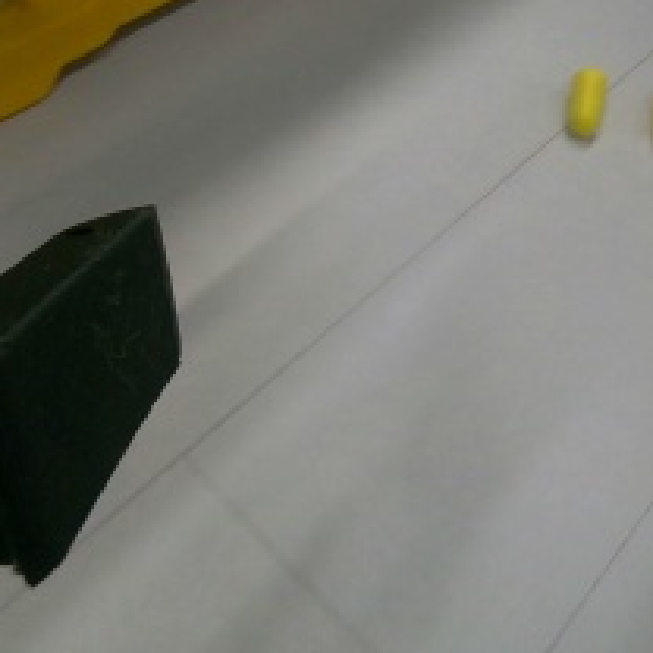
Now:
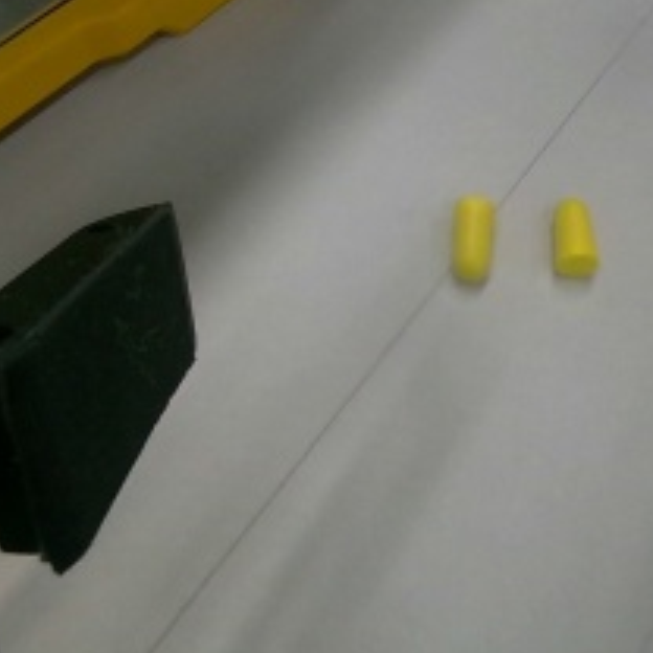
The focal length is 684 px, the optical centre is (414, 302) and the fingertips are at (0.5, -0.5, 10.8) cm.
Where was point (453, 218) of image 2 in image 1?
[572, 85]
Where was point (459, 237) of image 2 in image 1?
[576, 99]
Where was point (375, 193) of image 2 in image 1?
[504, 66]
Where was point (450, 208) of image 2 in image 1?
[569, 79]
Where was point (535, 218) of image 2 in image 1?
[641, 99]
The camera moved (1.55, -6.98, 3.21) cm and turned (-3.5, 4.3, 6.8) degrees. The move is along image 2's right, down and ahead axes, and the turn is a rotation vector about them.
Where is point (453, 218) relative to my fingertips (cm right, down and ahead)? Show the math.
Same point in image 1: (572, 85)
Lens distortion: small
Without the rotation = (572, 85) rotated by (3.5, -4.3, -6.8) degrees = (492, 27)
Parallax in y = 27 - 218 = -191 px
Pixels from centre = 27 - 302 = -275 px
Depth = (focal length · move down - pixels from centre · move ahead) / parallax = (684 · (-6.98) - (-275) · 3.21) / (-191) = (-4774.32 - (-882.75)) / (-191) = -3891.57 / (-191) = 20.4 cm
Right of the camera = (x - centre x) · depth / focal length = (453 - 414) · 20.4 / 684 = 1.2 cm
Down from the camera = (y - centre y) · depth / focal length = (218 - 302) · 20.4 / 684 = -2.5 cm
Offset = (right, down, depth) - fingertips = (1.2, -2.5, 20.4) - (0.5, -0.5, 10.8) = (0.7, -2.0, 9.6) cm
If I closed now, would that point be between the fingertips? no
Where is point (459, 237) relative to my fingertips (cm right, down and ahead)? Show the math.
Same point in image 1: (576, 99)
Lens distortion: small
Without the rotation = (576, 99) rotated by (3.5, -4.3, -6.8) degrees = (498, 41)
Parallax in y = 41 - 237 = -196 px
Pixels from centre = 41 - 302 = -261 px
Depth = (focal length · move down - pixels from centre · move ahead) / parallax = (684 · (-6.98) - (-261) · 3.21) / (-196) = (-4774.32 - (-837.81)) / (-196) = -3936.51 / (-196) = 20.1 cm
Right of the camera = (x - centre x) · depth / focal length = (459 - 414) · 20.1 / 684 = 1.3 cm
Down from the camera = (y - centre y) · depth / focal length = (237 - 302) · 20.1 / 684 = -1.9 cm
Offset = (right, down, depth) - fingertips = (1.3, -1.9, 20.1) - (0.5, -0.5, 10.8) = (0.8, -1.4, 9.3) cm
If I closed now, would that point be between the fingertips? no
